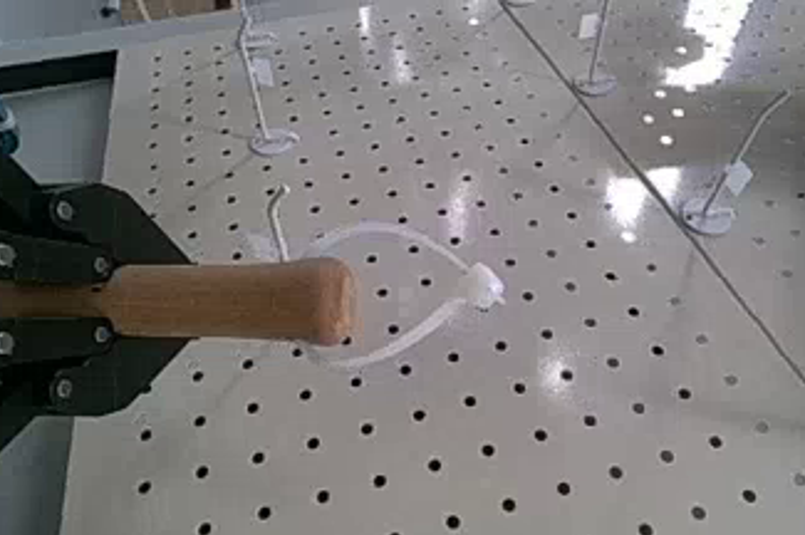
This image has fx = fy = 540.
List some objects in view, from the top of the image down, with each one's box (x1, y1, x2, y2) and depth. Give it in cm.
1. white hook stand: [575, 0, 617, 97], 47.3 cm
2. white hook stand: [240, 0, 277, 50], 53.7 cm
3. white hook stand: [238, 7, 300, 156], 43.2 cm
4. white hook stand: [681, 92, 790, 235], 37.1 cm

